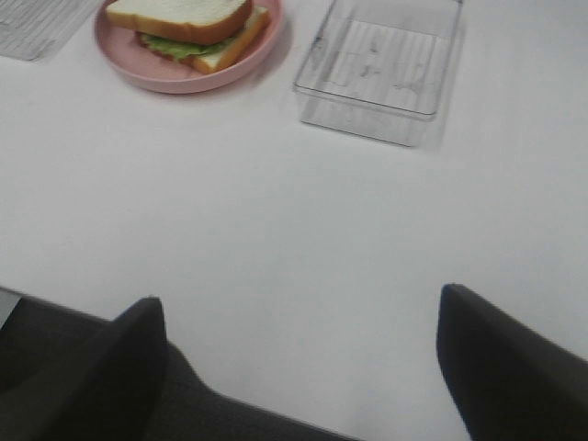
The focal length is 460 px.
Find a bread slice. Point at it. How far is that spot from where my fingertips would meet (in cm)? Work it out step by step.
Where the fingertips would meet: at (294, 323), depth: about 12.0 cm
Bread slice: at (203, 22), depth: about 45.0 cm
Ahead = object depth - fingertip depth = 45.0 - 12.0 = 33.0 cm
Right of the fingertips: about -8.8 cm
Down from the fingertips: about -20.8 cm
Total distance = sqrt(ahead^2 + right^2 + down^2) = sqrt(33.0^2 + (-8.8)^2 + (-20.8)^2) = 40.0 cm
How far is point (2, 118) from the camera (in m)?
0.465
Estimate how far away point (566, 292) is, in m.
0.363
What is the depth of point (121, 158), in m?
0.436
